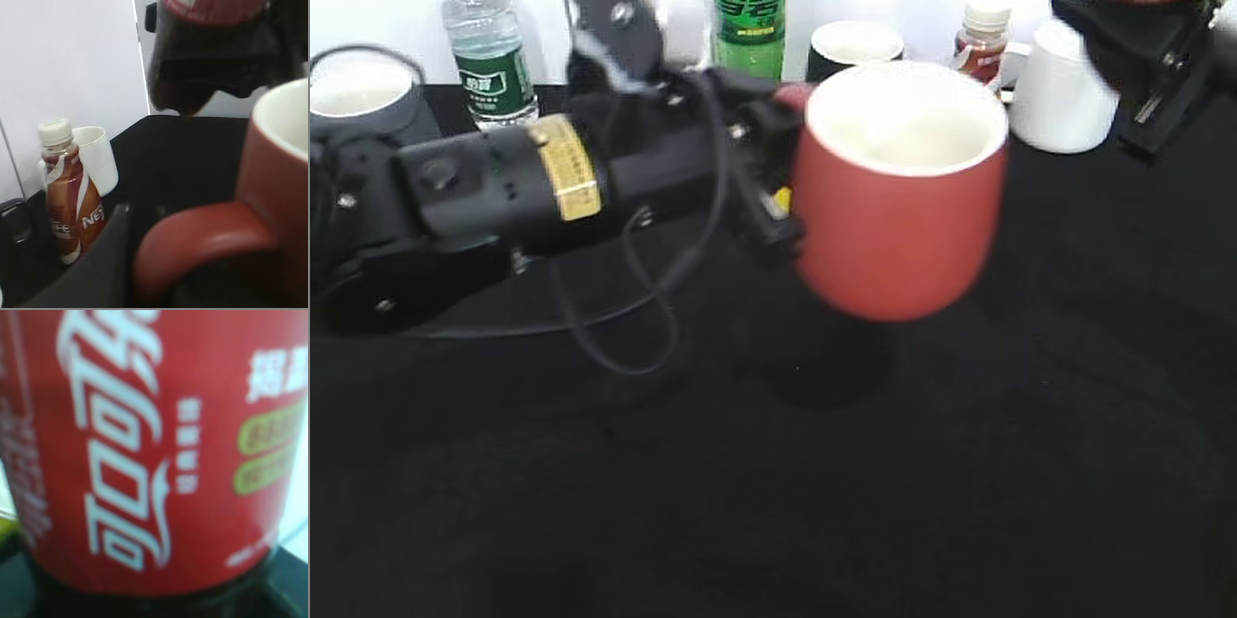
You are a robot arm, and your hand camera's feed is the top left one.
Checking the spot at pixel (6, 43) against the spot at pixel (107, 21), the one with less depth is the spot at pixel (6, 43).
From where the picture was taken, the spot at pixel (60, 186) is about 31.5 cm away.
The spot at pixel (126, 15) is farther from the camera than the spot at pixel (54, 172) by 39.2 cm.
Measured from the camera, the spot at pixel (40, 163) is 44.7 cm away.
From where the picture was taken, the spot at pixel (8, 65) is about 44.9 cm away.
